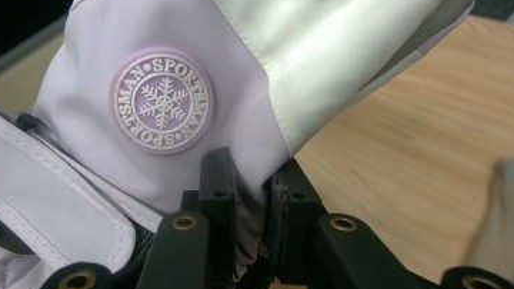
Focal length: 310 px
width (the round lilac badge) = 2.7 cm
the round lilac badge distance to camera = 8.9 cm
